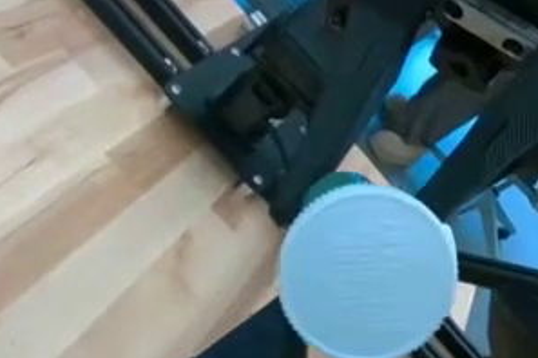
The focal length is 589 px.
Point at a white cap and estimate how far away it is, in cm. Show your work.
Location: (368, 274)
Edge pixels: (286, 229), (446, 316)
Size in the image = √((446 − 286)² + (316 − 229)²) = 182 px
Real size ≈ 2.6 cm
Distance from the camera = focal length × real size / size in the image = 589 × 2.6 / 182 = 8.4 cm
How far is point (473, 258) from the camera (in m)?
0.53
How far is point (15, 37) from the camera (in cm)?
44.9
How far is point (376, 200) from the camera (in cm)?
8.3
